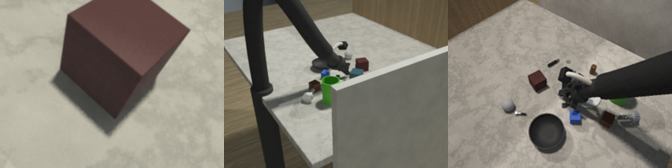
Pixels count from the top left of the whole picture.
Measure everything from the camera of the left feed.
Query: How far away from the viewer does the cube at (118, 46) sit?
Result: 4.6 inches
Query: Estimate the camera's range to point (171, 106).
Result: 6.6 inches
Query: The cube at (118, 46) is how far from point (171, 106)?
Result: 2.7 inches
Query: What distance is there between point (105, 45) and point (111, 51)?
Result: 0.2 inches
